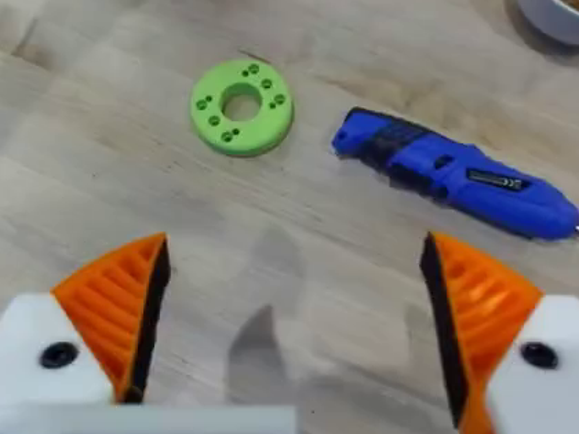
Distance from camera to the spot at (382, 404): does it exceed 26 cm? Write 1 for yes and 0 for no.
1
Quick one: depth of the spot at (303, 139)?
Somewhere near 45.6 cm.
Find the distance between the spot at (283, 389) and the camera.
Roughly 40.2 cm.
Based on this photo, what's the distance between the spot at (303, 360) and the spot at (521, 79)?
It comes to 32.5 cm.
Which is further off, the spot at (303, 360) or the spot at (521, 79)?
The spot at (521, 79) is more distant.
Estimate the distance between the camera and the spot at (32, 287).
I'd say 42.5 cm.
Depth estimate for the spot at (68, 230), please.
Maybe 43.7 cm.
